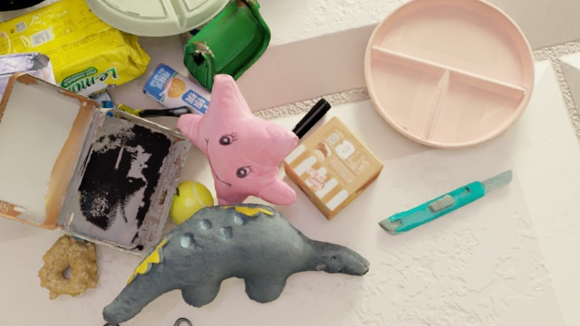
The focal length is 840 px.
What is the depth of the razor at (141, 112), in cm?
118.5
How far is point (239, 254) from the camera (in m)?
1.042
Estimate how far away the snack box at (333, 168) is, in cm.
112.7
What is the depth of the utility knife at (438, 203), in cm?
112.7
